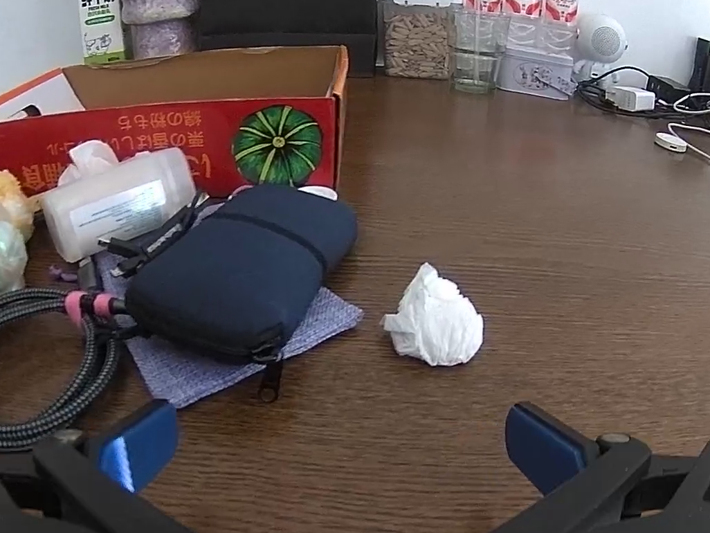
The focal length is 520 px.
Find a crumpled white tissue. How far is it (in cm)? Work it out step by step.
Position in the image: (437, 317)
Edge pixels: (400, 299), (474, 355)
Span in pixels = √((474 − 400)² + (355 − 299)²) = 93 px
Real span ≈ 4.0 cm
Depth = focal length × real span ÷ span in pixels = 520 × 4.0 ÷ 93 = 22.4 cm
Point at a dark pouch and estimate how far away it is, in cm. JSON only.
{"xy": [239, 262], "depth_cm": 21.0}
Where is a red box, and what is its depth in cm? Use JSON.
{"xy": [149, 137], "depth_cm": 31.6}
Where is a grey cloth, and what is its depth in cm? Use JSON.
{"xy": [205, 365], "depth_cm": 20.2}
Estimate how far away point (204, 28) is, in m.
0.666
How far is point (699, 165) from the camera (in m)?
0.458
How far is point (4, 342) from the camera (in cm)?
22.0
